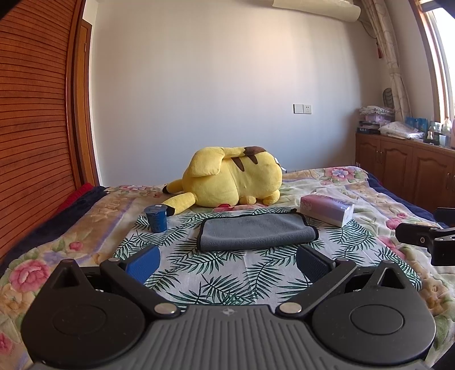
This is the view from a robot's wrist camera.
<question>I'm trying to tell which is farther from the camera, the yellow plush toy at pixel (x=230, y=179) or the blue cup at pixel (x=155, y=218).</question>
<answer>yellow plush toy</answer>
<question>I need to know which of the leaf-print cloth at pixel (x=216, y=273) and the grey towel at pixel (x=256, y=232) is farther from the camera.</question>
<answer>grey towel</answer>
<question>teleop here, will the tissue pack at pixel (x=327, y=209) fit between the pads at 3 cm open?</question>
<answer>No</answer>
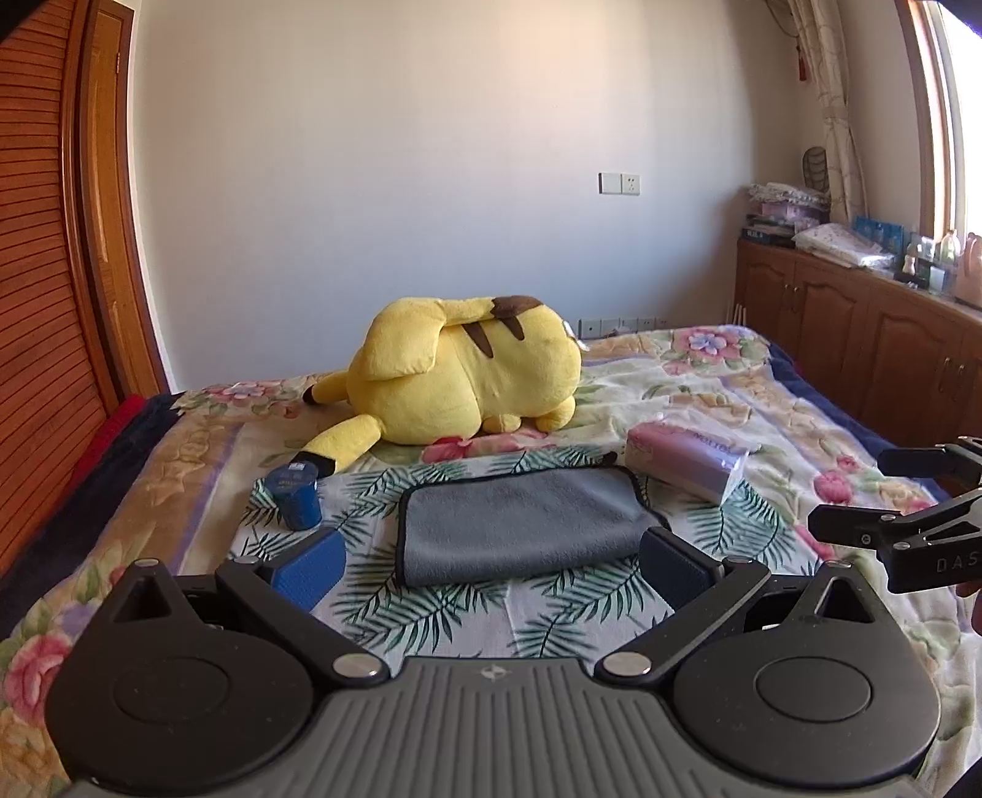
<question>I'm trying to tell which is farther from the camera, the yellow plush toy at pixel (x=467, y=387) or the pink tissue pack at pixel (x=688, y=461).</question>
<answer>yellow plush toy</answer>
